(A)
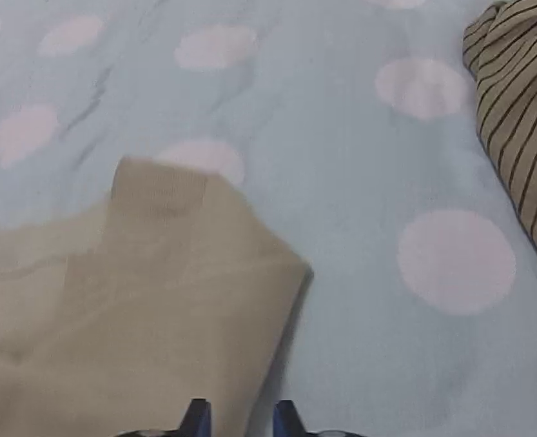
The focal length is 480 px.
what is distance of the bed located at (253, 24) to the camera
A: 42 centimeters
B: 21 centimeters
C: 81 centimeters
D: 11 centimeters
A
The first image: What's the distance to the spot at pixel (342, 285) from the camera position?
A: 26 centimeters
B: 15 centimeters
A
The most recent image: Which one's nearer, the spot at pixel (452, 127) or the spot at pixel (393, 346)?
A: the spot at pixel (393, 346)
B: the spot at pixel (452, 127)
A
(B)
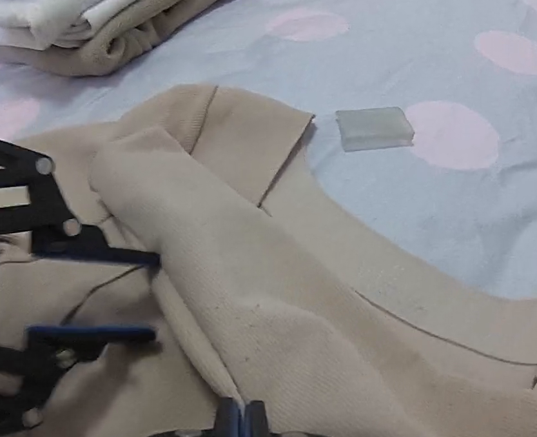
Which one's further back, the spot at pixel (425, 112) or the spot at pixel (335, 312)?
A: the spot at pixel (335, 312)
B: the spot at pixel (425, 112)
B
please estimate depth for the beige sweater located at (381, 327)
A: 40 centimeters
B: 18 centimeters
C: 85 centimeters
B
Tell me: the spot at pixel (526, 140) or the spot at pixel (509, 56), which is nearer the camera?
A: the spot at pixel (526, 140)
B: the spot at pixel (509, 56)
A
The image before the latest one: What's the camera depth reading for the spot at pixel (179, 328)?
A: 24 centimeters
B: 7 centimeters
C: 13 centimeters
A
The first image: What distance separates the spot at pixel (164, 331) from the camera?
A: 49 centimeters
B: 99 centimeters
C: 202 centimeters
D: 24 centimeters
D
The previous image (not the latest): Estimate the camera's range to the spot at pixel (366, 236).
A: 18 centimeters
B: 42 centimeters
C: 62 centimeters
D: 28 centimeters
D
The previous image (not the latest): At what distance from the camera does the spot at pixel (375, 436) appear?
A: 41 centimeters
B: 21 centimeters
B
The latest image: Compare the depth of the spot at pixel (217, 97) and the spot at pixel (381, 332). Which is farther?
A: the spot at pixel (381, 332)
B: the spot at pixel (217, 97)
B
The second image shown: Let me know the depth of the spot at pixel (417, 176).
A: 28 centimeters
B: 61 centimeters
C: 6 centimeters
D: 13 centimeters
A
